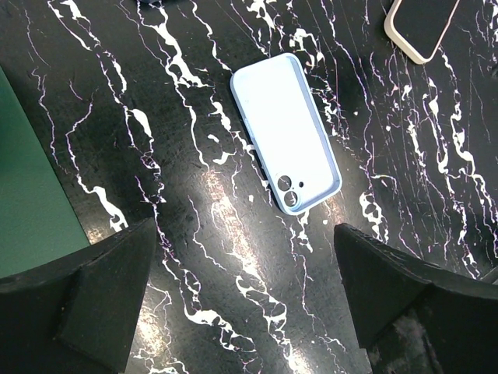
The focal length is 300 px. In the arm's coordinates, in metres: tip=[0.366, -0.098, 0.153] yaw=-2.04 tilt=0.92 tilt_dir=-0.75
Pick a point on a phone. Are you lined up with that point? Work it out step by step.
Phone: pixel (270, 89)
Where the gripper would land, going straight down: (195, 210)
Offset right in the image ≈ 0.070 m
Offset up in the image ≈ 0.119 m
Image right, in the arm's axes = (cos(yaw), sin(yaw)) = (cos(-2.04), sin(-2.04)) = (-0.452, -0.892)
Image up, in the arm's axes = (-sin(yaw), cos(yaw)) = (0.892, -0.452)
Move = offset right * image right + offset up * image up = 0.070 * (-0.452, -0.892) + 0.119 * (0.892, -0.452) = (0.075, -0.116) m
Target = tip + move = (0.366, -0.098) + (0.075, -0.116) = (0.441, -0.214) m
Distance to move = sqrt(0.075^2 + (-0.116)^2) = 0.138 m
Lined up (within 0.02 m)? 0.138 >= 0.02, so no
